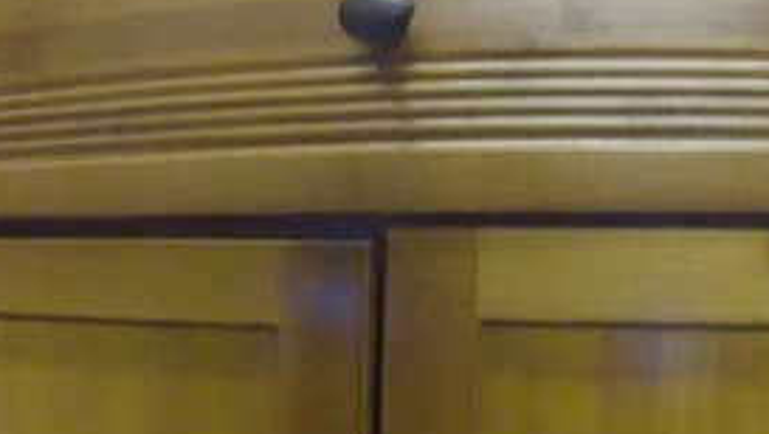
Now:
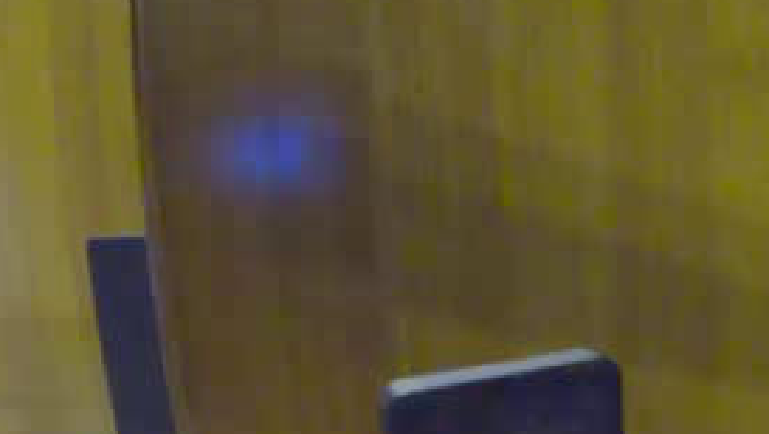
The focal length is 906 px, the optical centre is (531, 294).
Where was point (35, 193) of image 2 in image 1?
out of view
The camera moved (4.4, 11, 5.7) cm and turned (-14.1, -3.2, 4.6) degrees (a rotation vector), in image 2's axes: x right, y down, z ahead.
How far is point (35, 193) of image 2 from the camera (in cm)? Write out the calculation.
In image 1: out of view, so can't triangulate
Depth by eye ~ 28.1 cm
